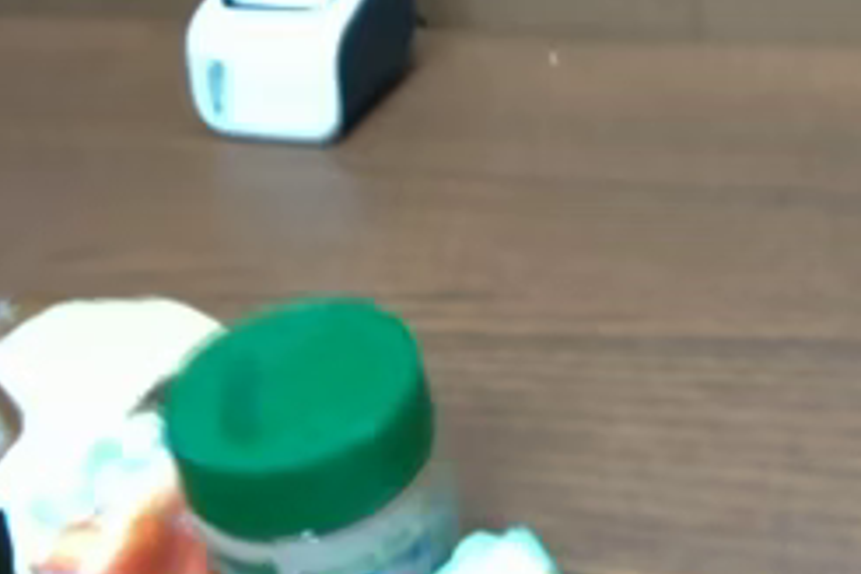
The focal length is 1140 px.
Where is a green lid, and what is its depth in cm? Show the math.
Location: (299, 411)
Endpoints: (174, 454), (423, 386)
Apparent size = √((423 − 174)² + (454 − 386)²) = 258 px
True size ≈ 6.0 cm
Depth = focal length × true size / apparent size = 1140 × 6.0 / 258 = 26.5 cm
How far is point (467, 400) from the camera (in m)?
0.398
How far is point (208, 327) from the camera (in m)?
0.394
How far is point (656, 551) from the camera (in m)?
0.331
